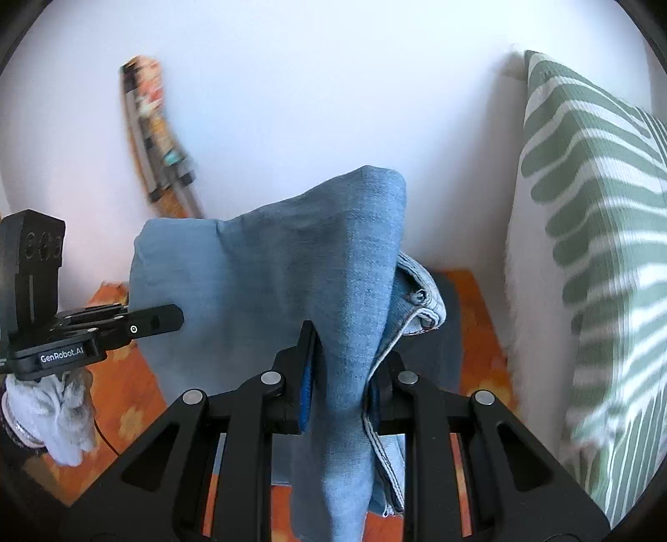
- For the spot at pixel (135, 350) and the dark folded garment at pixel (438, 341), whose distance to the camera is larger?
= spot at pixel (135, 350)
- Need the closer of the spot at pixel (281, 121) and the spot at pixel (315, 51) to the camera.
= spot at pixel (315, 51)
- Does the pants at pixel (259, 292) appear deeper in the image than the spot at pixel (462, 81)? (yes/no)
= No.
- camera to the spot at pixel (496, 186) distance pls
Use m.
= 0.358
